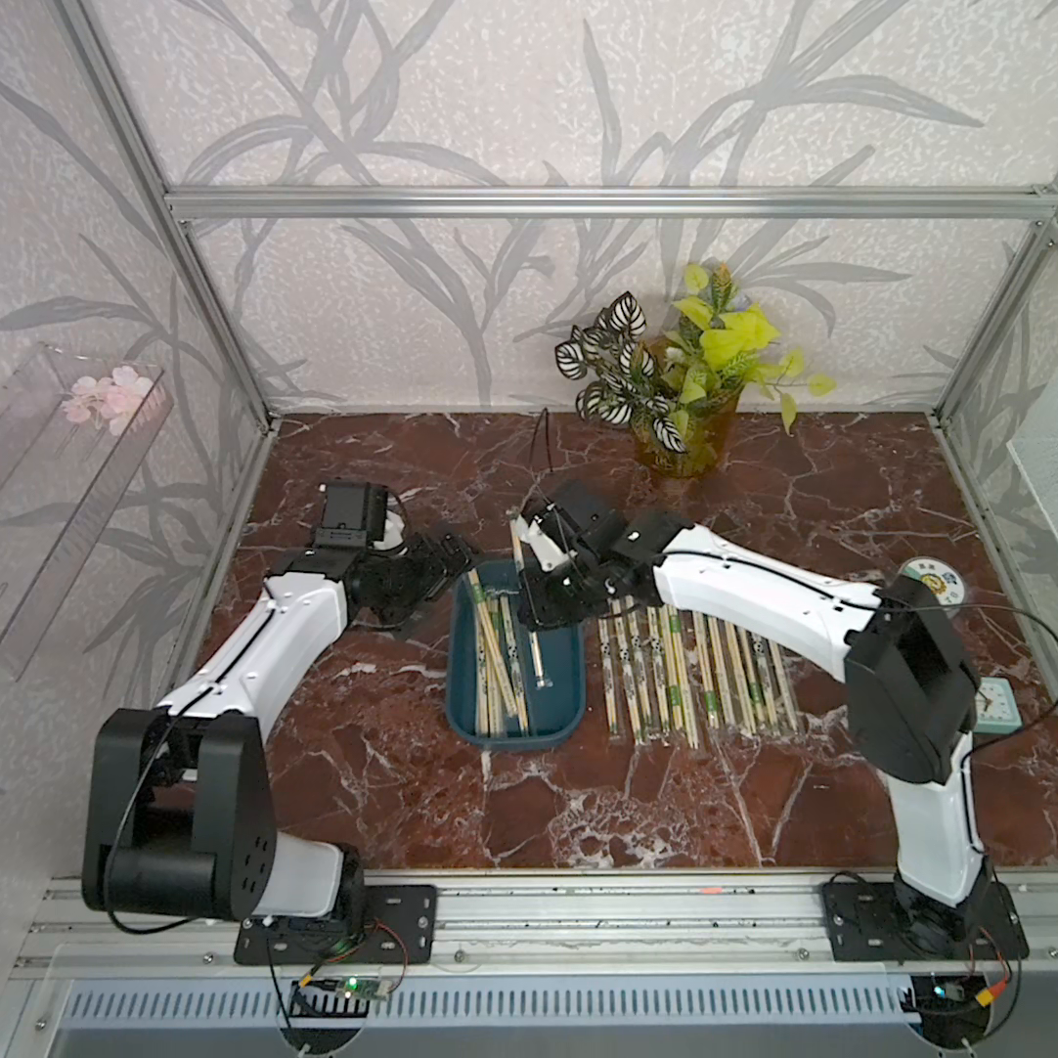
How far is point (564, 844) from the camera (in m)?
0.806
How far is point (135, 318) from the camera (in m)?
0.934
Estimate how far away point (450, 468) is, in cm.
115.4
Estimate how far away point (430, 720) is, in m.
0.895
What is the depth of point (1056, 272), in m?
1.006
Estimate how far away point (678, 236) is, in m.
1.033
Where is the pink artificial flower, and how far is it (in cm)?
(111, 402), 77.9 cm
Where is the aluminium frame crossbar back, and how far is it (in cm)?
(189, 204), 94.4 cm
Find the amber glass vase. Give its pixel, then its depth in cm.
(705, 427), 118.3 cm
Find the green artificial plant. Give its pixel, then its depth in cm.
(712, 346), 97.8 cm
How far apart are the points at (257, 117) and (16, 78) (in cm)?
24.1
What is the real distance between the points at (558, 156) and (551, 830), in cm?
82.6
